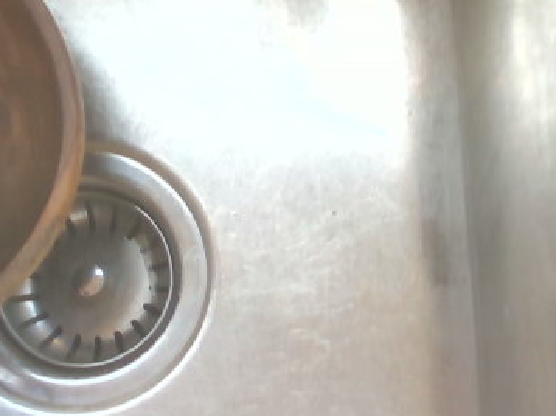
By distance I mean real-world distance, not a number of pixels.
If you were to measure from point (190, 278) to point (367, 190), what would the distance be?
0.086 m

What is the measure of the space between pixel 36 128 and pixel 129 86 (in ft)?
0.146

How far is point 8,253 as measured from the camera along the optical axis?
1.299ft

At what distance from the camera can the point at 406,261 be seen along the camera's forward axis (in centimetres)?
40.5

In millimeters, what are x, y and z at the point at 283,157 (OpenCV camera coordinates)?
(2, -22, 411)

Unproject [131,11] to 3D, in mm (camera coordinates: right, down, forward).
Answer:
(-64, -85, 420)

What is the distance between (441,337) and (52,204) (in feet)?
0.558

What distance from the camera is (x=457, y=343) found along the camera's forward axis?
398 millimetres

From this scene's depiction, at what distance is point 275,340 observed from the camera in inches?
15.81

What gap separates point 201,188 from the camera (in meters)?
0.411

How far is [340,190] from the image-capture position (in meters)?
0.409

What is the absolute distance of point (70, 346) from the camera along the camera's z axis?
0.407 m

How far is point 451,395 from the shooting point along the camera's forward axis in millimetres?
396

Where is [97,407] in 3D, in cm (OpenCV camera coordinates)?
(-7.6, 8.5, 40.0)

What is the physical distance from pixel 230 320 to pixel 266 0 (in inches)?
5.54

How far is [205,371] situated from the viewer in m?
0.400

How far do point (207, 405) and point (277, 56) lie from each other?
0.154 metres

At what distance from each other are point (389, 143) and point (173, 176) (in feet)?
0.312
